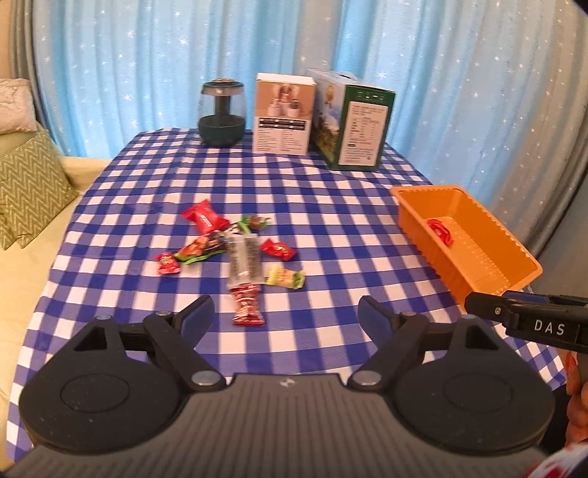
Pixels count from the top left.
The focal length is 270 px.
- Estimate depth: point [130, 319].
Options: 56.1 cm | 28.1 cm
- 28.1 cm
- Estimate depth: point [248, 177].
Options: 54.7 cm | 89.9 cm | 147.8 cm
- 54.7 cm
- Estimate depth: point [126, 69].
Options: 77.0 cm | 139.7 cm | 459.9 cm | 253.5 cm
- 77.0 cm
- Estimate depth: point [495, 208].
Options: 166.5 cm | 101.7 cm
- 101.7 cm
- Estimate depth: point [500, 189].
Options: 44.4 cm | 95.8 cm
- 95.8 cm
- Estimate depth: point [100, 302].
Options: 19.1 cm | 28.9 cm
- 28.9 cm
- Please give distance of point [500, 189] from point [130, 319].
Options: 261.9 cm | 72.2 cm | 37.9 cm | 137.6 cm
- 137.6 cm
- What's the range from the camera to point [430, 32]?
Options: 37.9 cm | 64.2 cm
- 64.2 cm
